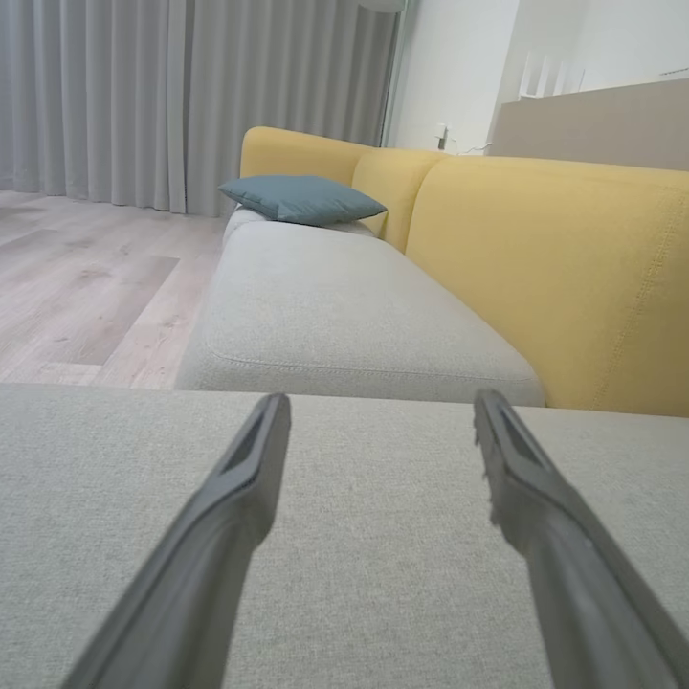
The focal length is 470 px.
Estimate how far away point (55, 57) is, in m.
2.942
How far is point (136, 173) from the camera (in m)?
3.308
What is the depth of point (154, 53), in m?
3.033
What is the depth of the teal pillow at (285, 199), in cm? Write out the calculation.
Real size ≈ 57.8 cm
Edge pixels: (228, 197), (378, 203)
Size in pixels = √((378 - 228)² + (203 - 197)²) = 150 px
Depth = focal length × real size / size in pixels = 470 × 57.8 / 150 = 181.1 cm
